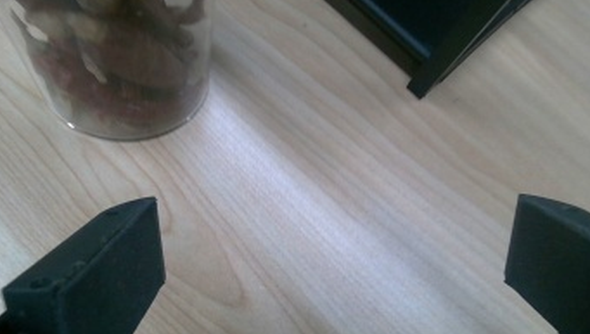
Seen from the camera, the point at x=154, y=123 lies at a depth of fourteen centimetres.
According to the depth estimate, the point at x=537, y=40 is twenty-five centimetres from the camera.
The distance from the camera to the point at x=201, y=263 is thirteen centimetres.
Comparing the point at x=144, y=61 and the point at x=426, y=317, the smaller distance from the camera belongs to the point at x=144, y=61.
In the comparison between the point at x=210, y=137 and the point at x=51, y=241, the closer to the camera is the point at x=51, y=241.
